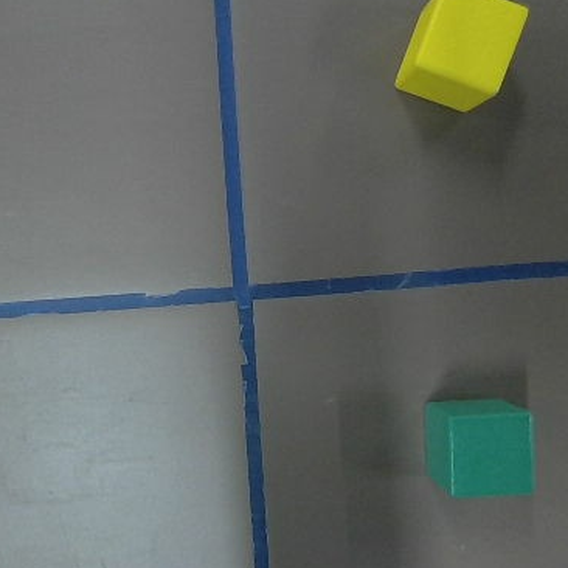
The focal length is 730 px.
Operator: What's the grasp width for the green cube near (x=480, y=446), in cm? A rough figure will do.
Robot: about 7cm
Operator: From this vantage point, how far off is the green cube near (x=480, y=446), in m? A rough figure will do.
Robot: about 0.42m
